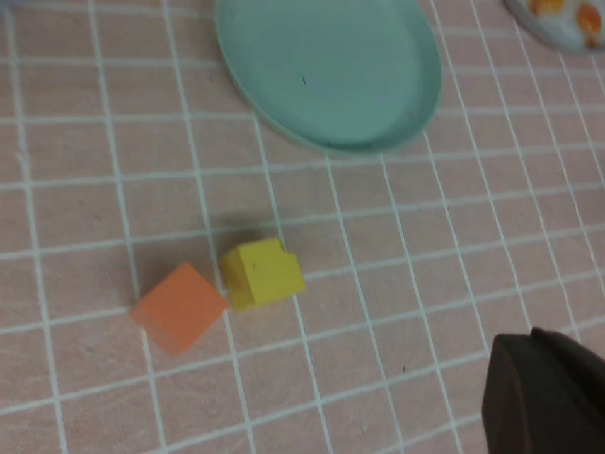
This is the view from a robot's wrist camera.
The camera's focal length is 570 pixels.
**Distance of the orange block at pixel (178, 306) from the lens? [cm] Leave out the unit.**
30.2

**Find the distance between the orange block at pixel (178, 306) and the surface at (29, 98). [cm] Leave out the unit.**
16.0

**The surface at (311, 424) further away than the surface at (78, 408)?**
yep

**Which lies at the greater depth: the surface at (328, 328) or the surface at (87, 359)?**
surface at (328, 328)

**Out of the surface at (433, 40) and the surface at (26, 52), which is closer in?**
surface at (26, 52)

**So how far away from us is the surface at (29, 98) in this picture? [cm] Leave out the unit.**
34.5

